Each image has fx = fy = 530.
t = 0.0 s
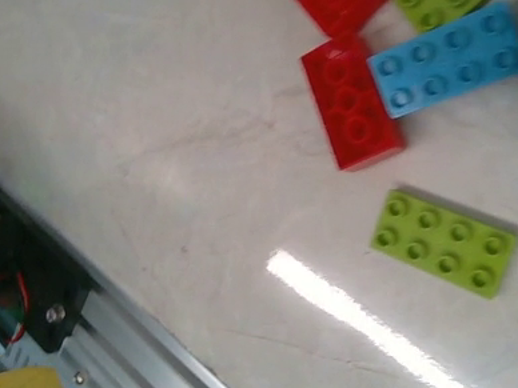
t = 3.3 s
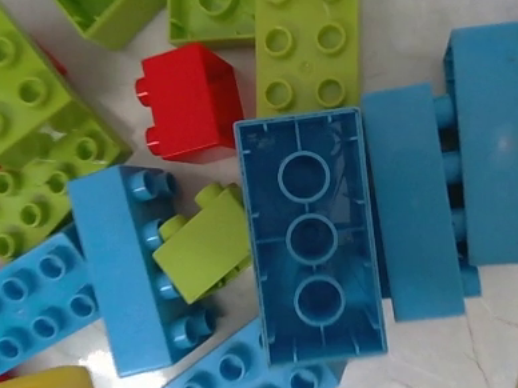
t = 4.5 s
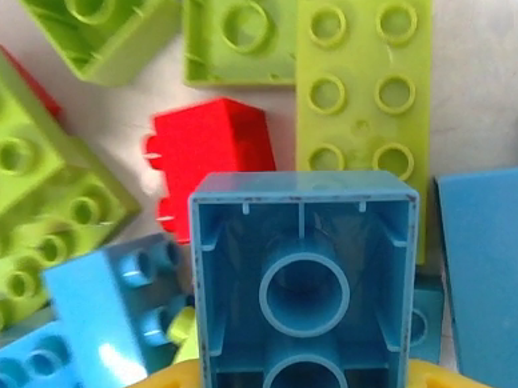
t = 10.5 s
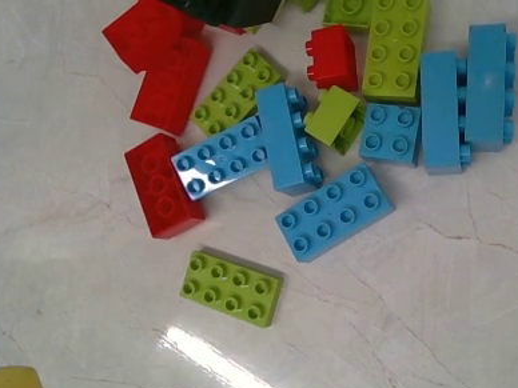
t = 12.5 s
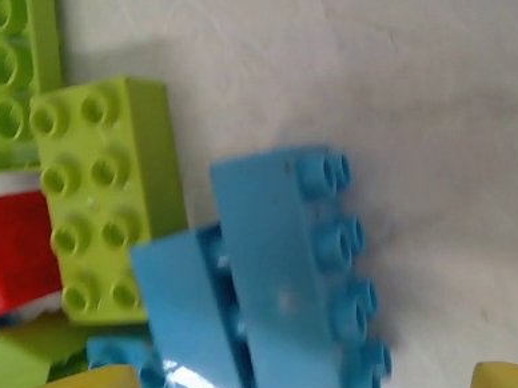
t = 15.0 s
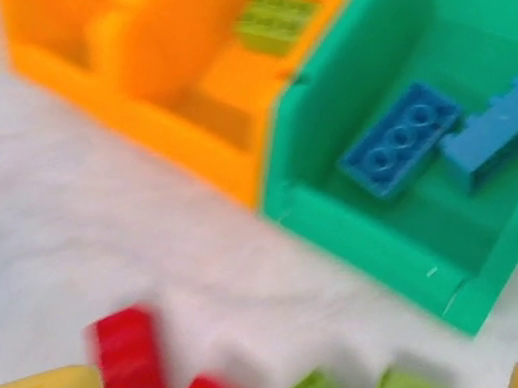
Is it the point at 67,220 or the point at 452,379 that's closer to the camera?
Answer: the point at 452,379
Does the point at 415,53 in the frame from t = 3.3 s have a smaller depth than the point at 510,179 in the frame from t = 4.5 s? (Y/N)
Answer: N
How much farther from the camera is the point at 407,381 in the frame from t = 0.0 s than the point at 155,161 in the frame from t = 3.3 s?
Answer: 0.066 meters
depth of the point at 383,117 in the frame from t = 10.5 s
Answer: 0.296 meters
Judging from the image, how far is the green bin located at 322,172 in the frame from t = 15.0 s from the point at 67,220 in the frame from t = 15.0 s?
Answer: 0.178 meters
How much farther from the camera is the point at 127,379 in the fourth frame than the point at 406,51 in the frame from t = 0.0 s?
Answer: 0.132 meters
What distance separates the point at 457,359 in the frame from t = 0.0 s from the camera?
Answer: 0.246 meters
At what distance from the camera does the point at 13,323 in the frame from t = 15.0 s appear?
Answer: 0.339 meters
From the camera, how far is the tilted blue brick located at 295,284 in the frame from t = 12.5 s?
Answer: 0.109 meters
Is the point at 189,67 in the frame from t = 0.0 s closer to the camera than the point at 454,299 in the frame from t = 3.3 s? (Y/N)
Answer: N
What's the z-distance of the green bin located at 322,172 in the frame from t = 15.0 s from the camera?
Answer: 0.287 meters
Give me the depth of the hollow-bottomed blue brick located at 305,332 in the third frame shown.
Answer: 0.074 meters
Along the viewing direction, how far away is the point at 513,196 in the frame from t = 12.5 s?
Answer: 0.119 meters
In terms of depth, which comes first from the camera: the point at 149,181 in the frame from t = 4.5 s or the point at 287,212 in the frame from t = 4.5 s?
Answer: the point at 287,212 in the frame from t = 4.5 s
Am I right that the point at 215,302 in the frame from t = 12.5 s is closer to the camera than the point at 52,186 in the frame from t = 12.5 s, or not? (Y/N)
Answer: Y
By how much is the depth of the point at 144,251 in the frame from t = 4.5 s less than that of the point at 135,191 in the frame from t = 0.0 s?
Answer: 0.223 meters
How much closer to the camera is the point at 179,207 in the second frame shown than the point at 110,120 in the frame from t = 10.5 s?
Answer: 0.213 meters
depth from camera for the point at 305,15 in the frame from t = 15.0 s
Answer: 0.326 meters
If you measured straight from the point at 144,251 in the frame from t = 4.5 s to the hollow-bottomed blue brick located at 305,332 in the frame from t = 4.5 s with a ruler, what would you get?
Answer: 0.076 meters
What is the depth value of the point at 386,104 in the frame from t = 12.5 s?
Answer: 0.128 meters
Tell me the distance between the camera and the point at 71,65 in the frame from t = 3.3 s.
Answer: 0.203 meters
